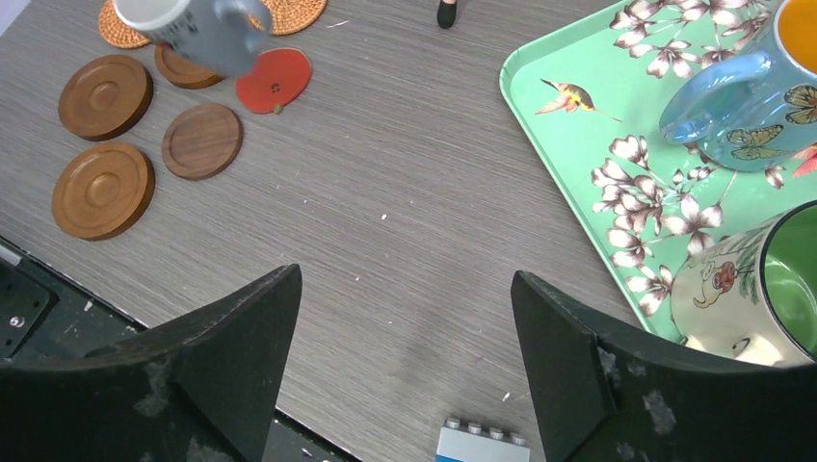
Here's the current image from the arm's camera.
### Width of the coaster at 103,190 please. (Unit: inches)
4.3

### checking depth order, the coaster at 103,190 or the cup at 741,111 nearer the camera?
cup

